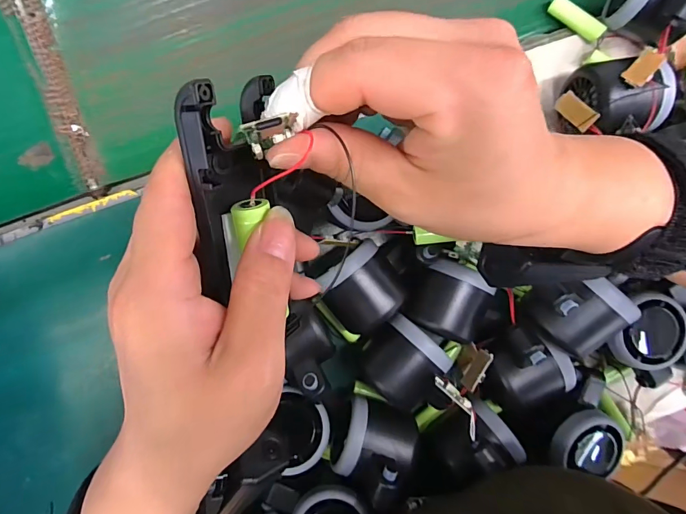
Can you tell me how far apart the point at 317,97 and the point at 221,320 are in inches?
3.01

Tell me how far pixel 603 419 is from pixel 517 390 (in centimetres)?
6.7

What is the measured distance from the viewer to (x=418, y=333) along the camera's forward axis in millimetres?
304

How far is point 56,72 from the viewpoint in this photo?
326mm

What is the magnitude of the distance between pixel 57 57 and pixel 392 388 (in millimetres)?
376

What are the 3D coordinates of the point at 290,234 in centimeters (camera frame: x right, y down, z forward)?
(-1.9, -0.8, 14.4)

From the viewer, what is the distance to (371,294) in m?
0.303

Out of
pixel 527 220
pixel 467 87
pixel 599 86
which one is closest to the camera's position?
pixel 467 87

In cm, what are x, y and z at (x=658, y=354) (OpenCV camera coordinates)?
(23.5, 7.4, 32.4)

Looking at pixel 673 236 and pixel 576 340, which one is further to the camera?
pixel 576 340

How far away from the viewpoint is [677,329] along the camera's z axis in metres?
0.325

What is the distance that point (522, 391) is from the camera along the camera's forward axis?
0.309 meters

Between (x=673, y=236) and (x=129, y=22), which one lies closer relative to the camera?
(x=673, y=236)

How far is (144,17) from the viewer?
339 millimetres

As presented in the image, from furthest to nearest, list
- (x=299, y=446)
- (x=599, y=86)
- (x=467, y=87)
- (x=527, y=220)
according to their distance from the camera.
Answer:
(x=599, y=86)
(x=299, y=446)
(x=527, y=220)
(x=467, y=87)

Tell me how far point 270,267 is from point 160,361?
0.044 meters

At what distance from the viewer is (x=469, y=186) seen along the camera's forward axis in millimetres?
131

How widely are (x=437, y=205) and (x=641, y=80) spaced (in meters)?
0.262

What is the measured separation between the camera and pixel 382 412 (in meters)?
0.315

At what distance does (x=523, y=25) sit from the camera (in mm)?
373

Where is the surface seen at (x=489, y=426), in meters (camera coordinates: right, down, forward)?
(0.106, 0.125, 0.310)

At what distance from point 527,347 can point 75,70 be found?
413 mm

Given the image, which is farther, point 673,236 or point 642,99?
point 642,99
